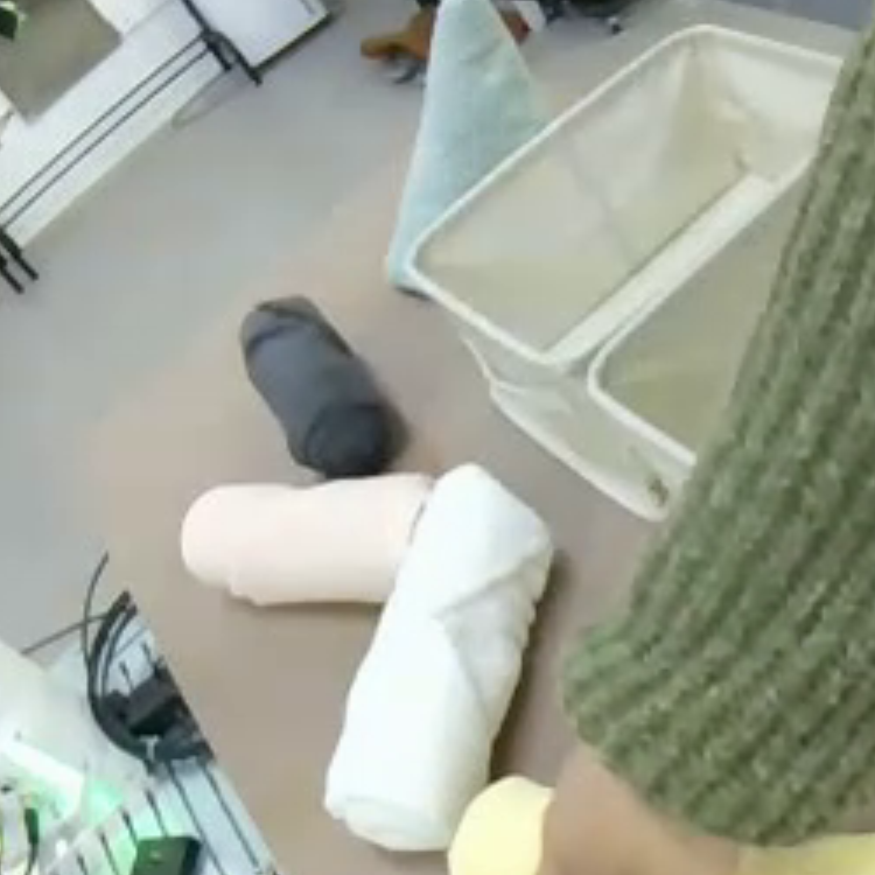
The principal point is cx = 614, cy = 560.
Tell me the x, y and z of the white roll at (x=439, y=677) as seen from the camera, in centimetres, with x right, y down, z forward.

(-9.4, 5.9, 67.8)

